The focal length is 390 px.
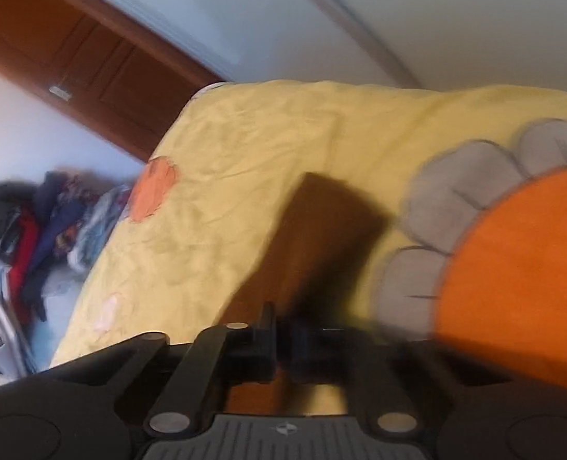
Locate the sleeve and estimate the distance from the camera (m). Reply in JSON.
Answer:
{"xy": [315, 246], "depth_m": 0.156}

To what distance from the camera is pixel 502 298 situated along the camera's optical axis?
100mm

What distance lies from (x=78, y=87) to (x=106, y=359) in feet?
7.61

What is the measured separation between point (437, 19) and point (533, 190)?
41.4cm

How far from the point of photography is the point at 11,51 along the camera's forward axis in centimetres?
163.1

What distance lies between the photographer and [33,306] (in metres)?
1.64

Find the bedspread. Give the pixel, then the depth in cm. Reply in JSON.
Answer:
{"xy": [238, 163], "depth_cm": 28.9}

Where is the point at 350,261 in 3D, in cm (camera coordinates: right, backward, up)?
(2.7, -15.3, -1.3)

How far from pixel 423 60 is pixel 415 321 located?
52.0 cm

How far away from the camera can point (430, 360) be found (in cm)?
7.8

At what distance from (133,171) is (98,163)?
8.73 inches

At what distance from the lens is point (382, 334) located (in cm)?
12.6

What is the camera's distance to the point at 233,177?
0.28 meters

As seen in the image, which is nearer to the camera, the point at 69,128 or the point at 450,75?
the point at 450,75

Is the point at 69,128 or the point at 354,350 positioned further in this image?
the point at 69,128

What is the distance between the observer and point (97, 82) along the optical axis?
6.411ft

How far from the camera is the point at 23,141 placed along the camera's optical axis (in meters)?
1.83

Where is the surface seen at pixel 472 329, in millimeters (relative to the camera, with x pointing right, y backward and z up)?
(56, -103, -30)
